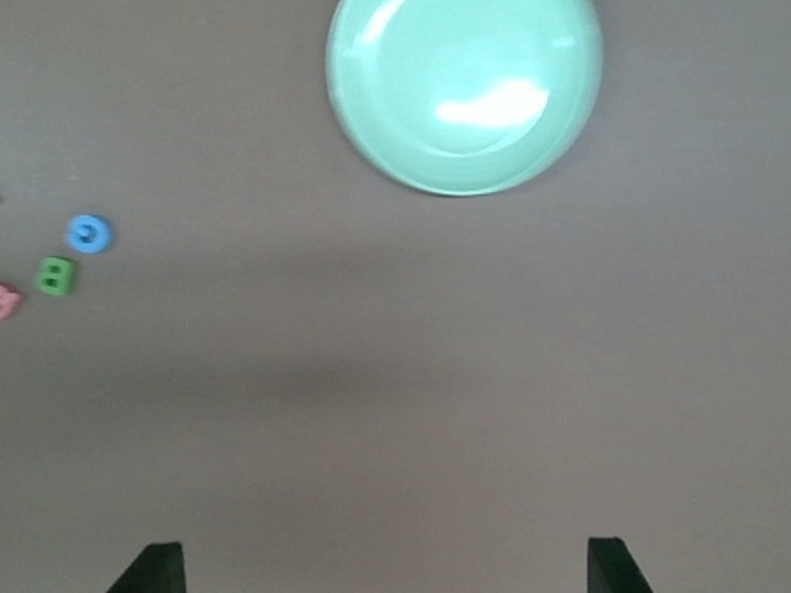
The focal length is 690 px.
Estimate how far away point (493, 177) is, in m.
0.528
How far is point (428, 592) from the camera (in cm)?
60.8
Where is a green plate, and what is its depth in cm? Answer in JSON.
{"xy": [463, 59], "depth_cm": 52.3}
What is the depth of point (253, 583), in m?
0.614
